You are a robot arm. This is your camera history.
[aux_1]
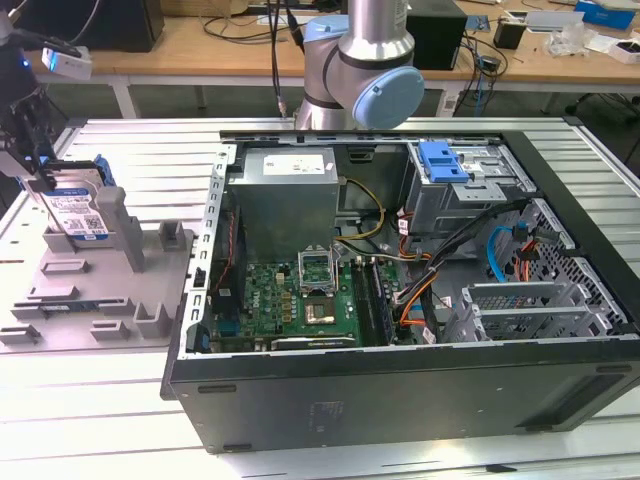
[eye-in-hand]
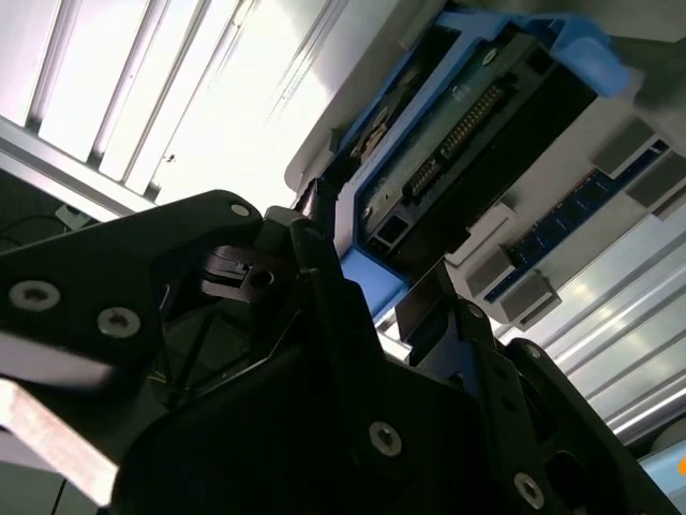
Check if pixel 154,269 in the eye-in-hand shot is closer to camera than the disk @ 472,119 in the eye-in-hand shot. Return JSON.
{"value": true}
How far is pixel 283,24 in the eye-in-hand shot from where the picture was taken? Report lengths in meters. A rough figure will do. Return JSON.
{"value_m": 0.23}
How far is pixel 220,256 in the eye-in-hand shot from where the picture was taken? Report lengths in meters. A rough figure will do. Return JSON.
{"value_m": 0.10}
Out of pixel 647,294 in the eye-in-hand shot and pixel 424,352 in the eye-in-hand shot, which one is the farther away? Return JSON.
{"value": "pixel 647,294 in the eye-in-hand shot"}
